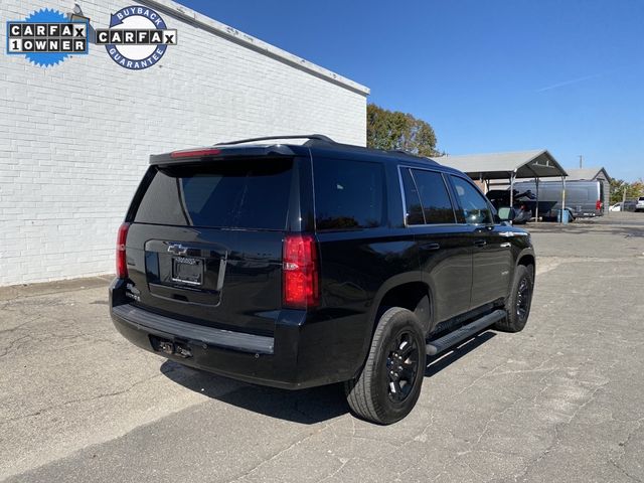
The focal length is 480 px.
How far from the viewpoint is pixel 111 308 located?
381 cm

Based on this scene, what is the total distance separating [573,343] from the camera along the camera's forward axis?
5488mm

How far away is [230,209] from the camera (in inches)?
124

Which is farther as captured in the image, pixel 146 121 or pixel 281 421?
pixel 146 121

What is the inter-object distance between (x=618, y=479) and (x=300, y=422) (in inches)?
80.8

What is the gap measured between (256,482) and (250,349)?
0.77 metres

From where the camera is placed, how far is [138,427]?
346cm

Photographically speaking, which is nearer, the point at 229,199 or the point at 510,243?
the point at 229,199

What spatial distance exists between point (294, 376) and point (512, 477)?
1432mm

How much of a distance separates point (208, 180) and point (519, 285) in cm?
421

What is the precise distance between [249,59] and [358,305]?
961 centimetres

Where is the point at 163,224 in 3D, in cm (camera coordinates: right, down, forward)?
(-117, -12, 350)

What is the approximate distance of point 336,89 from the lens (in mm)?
13711

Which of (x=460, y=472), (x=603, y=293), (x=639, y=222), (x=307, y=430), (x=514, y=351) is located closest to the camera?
(x=460, y=472)

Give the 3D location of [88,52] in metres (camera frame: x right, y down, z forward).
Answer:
(-4.14, -3.34, 8.41)

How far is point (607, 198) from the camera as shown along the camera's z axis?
48.0 meters

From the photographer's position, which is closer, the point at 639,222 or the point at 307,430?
the point at 307,430

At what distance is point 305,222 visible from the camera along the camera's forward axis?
287 cm

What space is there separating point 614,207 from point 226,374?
72058mm

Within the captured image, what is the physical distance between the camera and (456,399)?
12.9 ft

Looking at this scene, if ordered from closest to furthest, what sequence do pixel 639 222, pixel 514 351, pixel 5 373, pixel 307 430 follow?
pixel 307 430 < pixel 5 373 < pixel 514 351 < pixel 639 222

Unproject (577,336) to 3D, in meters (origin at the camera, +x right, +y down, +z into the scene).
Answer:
(3.10, 1.15, 5.77)

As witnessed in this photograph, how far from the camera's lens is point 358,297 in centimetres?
310
